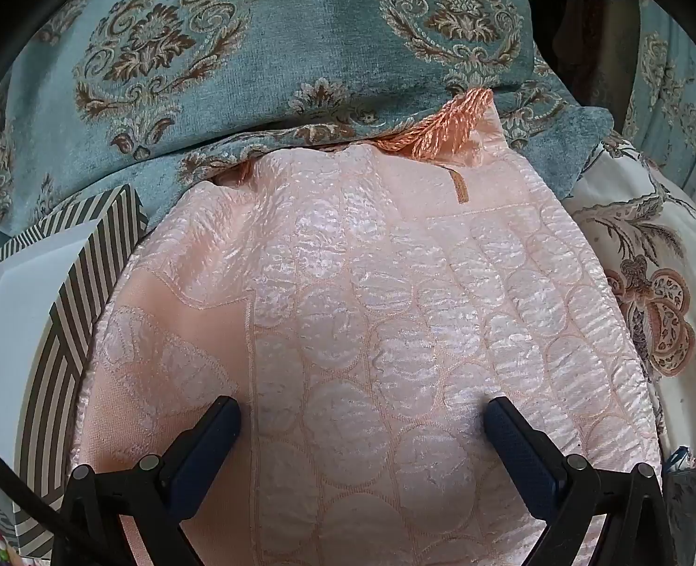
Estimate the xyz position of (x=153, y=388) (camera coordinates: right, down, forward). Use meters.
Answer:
(-0.082, 0.041, 0.094)

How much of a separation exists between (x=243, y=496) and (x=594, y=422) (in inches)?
5.97

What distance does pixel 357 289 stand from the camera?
0.14 metres

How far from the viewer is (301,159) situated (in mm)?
173

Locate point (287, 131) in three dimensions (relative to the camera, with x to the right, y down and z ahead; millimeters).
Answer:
(-45, -114, 192)

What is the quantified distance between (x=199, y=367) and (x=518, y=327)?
0.15m

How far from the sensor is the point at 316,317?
127 mm

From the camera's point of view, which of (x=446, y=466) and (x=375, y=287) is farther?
(x=375, y=287)

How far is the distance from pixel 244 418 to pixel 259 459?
18mm

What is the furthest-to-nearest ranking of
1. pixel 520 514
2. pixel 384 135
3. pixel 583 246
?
1. pixel 384 135
2. pixel 583 246
3. pixel 520 514

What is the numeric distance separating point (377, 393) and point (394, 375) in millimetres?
11

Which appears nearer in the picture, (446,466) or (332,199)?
(446,466)

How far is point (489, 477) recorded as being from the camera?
0.259 feet

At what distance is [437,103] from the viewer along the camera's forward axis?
246 mm

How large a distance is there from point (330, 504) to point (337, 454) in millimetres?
19

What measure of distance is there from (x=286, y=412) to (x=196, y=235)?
0.11 metres

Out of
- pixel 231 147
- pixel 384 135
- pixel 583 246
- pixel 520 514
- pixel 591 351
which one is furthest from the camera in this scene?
pixel 384 135

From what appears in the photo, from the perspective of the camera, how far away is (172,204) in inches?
6.90

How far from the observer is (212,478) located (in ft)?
0.23

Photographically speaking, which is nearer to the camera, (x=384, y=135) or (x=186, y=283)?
(x=186, y=283)

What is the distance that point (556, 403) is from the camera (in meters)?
0.09

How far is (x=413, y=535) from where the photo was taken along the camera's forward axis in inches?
2.63

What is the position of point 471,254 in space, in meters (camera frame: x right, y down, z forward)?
(0.070, -0.018, 0.154)
